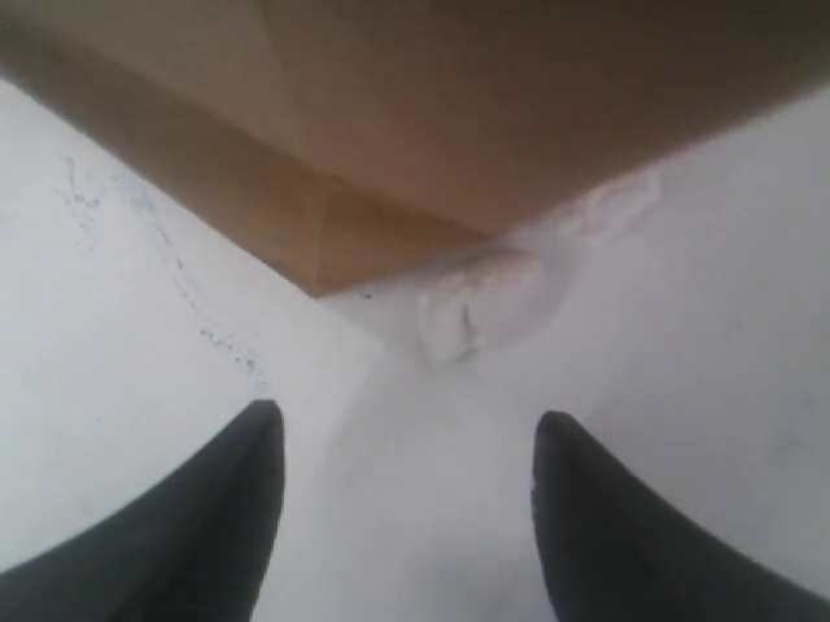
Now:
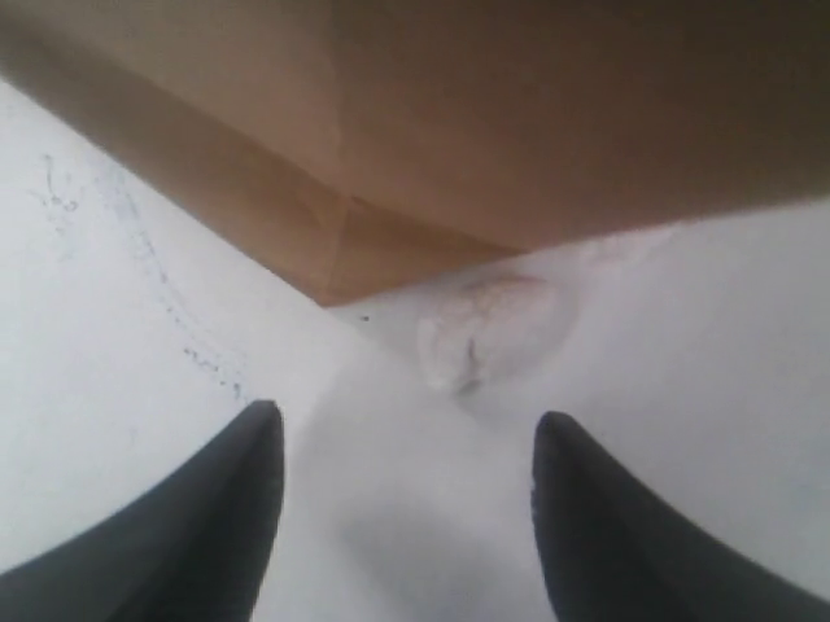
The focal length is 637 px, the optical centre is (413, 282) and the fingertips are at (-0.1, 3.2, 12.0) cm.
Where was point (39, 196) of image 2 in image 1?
[63, 194]
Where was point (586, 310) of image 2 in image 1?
[571, 280]
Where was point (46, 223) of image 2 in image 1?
[70, 219]
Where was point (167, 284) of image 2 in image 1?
[183, 271]
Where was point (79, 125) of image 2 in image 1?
[86, 127]
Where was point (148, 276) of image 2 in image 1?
[165, 265]
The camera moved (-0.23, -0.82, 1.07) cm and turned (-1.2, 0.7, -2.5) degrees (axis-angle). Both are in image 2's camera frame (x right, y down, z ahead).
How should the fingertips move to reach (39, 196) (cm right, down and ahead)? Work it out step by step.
In image 1: (63, 194)
Lens distortion: small
Without the rotation = (63, 194) rotated by (1.2, -0.7, 2.5) degrees = (56, 164)
Parallax in y = 164 − 196 = -32 px
Pixels from centre = 164 − 282 = -118 px
Depth = (focal length × move down − pixels from centre × move ahead) ÷ parallax = (637 × (-0.82) − (-118) × 1.07) ÷ (-32) = (-522.34 − (-126.26)) ÷ (-32) = -396.08 ÷ (-32) = 12.4 cm
Right of the camera = (x − centre x) × depth ÷ focal length = (39 − 413) × 12.4 ÷ 637 = -7.3 cm
Down from the camera = (y − centre y) × depth ÷ focal length = (196 − 282) × 12.4 ÷ 637 = -1.7 cm
Offset = (right, down, depth) − fingertips = (-7.3, -1.7, 12.4) − (-0.1, 3.2, 12.0) = (-7.2, -4.9, 0.4) cm
Between the fingers? no
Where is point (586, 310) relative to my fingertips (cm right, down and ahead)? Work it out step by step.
In image 1: (571, 280)
Lens distortion: small
Without the rotation = (571, 280) rotated by (1.2, -0.7, 2.5) degrees = (563, 273)
Parallax in y = 273 − 310 = -37 px
Pixels from centre = 273 − 282 = -9 px
Depth = (focal length × move down − pixels from centre × move ahead) ÷ parallax = (637 × (-0.82) − (-9) × 1.07) ÷ (-37) = (-522.34 − (-9.63)) ÷ (-37) = -512.71 ÷ (-37) = 13.9 cm
Right of the camera = (x − centre x) × depth ÷ focal length = (586 − 413) × 13.9 ÷ 637 = 3.8 cm
Down from the camera = (y − centre y) × depth ÷ focal length = (310 − 282) × 13.9 ÷ 637 = 0.6 cm
Offset = (right, down, depth) − fingertips = (3.8, 0.6, 13.9) − (-0.1, 3.2, 12.0) = (3.9, -2.6, 1.9) cm
Between the fingers? no
